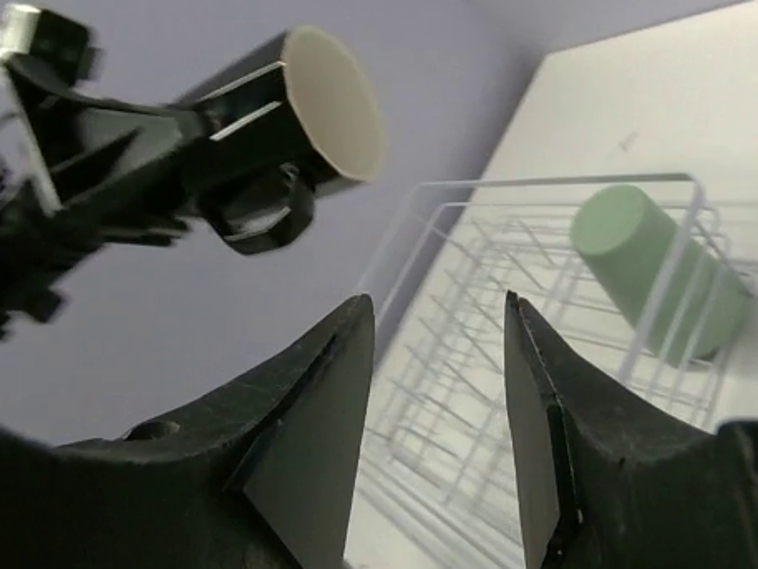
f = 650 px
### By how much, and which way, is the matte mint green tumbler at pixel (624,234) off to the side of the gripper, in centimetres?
right: 11.1 cm

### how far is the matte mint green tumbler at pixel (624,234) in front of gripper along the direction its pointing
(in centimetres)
19.1 cm

